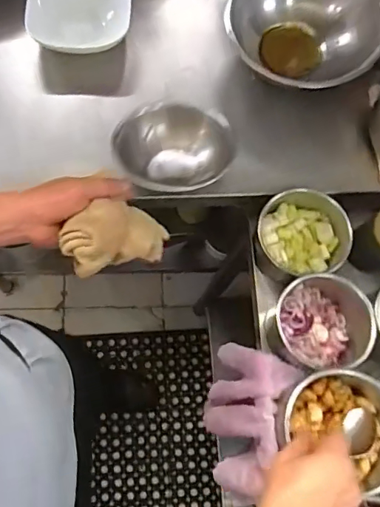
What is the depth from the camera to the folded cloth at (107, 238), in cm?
54.6
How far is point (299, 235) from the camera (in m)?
0.621
